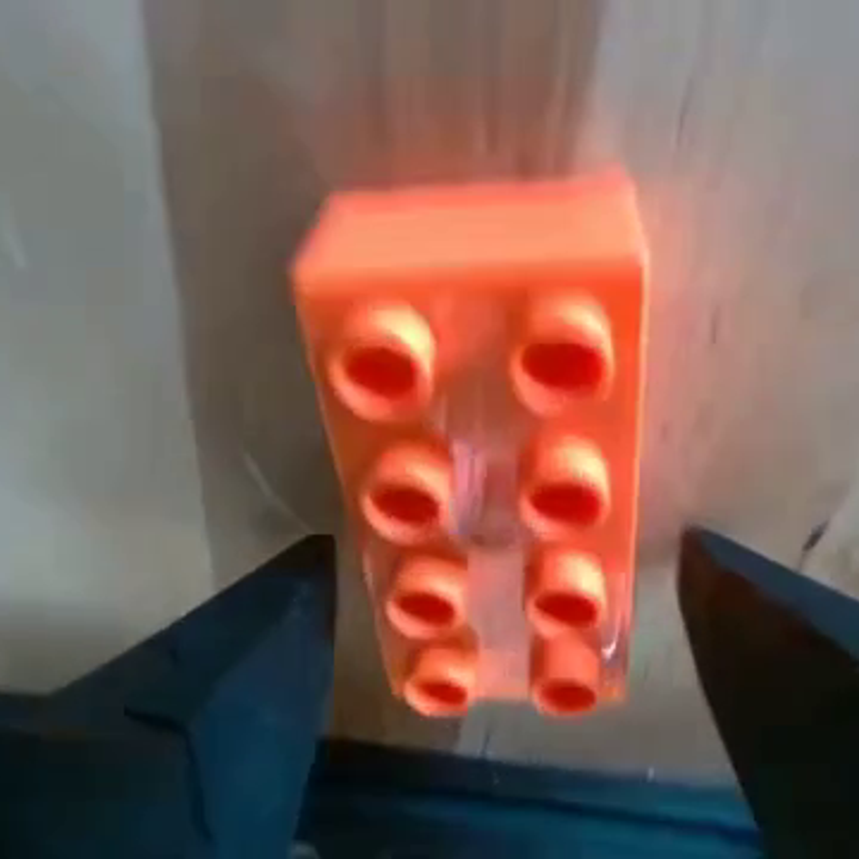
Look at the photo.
In image space from the wrist cam, does the gripper go up or down toward the red-orange block at (478, 454)?
up
How far do I need to slide sideways to line up with the red-orange block at (478, 454)?
0.7 cm left
